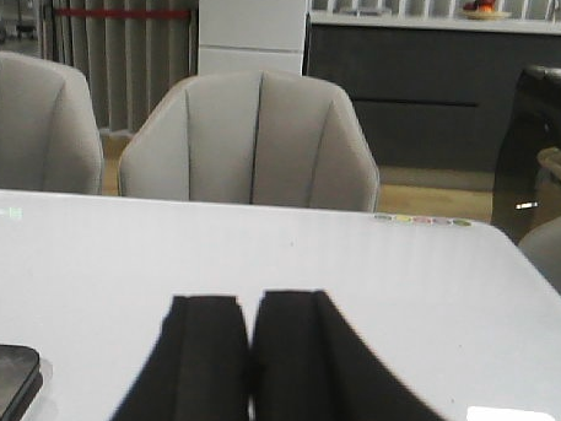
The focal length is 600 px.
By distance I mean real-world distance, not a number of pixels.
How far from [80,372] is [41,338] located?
72 millimetres

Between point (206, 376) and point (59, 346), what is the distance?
0.495 metres

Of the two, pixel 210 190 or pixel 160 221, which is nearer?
pixel 160 221

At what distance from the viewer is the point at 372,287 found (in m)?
0.690

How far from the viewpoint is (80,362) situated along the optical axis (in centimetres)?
51.5

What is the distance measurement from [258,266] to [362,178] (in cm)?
40.0

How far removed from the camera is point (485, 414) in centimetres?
50.5

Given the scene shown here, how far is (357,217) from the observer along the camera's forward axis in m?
0.887

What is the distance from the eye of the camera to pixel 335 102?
3.758ft

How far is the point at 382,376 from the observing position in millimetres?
90

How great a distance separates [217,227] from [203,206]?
81 mm

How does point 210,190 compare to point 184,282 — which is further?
point 210,190

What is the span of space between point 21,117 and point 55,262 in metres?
0.581

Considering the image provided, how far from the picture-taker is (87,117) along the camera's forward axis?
3.683ft

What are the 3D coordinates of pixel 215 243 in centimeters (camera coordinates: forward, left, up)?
(77.0, 8.3, -4.2)

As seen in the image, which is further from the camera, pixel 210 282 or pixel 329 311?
pixel 210 282

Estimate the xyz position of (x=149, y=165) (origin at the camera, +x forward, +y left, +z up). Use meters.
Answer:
(1.115, 0.246, 0.085)

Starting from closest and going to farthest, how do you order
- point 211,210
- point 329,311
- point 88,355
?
point 329,311, point 88,355, point 211,210

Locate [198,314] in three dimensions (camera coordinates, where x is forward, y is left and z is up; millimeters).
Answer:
(109, 15, -19)

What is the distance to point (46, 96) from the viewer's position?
114.8 centimetres

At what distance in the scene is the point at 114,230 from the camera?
2.590 feet

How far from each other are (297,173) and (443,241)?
399 mm

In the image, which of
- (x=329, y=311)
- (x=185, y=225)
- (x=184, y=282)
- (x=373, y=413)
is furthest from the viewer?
(x=185, y=225)
